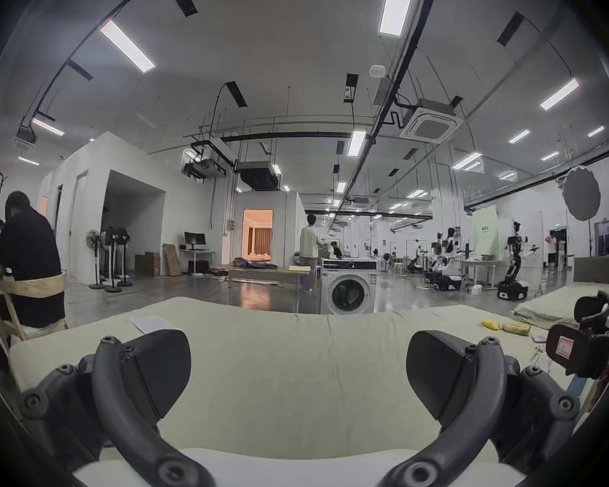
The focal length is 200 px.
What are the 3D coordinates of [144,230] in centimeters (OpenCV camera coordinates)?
(-443.3, -31.1, 436.7)

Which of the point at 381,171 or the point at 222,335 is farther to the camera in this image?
the point at 381,171

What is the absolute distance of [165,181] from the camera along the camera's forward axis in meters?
4.368

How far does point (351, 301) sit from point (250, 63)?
5.417 meters

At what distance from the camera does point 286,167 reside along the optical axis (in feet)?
29.501

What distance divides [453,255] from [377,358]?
190.00 inches

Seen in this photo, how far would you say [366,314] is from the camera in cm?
108.4

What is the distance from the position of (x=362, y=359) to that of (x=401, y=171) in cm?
964.8

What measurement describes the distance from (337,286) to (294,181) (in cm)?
798.1

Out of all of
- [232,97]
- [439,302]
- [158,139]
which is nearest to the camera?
[439,302]

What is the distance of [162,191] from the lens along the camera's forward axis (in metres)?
4.375

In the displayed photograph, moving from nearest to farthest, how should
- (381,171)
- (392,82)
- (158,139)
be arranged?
(392,82)
(158,139)
(381,171)

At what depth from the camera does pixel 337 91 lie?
4410 millimetres

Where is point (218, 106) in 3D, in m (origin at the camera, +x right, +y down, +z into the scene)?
(-2.705, -4.290, 4.909)

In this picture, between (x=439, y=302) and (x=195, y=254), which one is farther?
(x=195, y=254)

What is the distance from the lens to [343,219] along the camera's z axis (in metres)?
8.310

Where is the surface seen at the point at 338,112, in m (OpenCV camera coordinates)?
(1.087, -4.104, 5.332)

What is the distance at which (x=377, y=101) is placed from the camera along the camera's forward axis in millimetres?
4563

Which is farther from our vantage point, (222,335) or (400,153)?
(400,153)

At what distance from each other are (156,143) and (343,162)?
847.0cm

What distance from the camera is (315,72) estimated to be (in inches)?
148.03

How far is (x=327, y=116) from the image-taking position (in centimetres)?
559.2

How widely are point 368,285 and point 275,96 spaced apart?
5.602 m
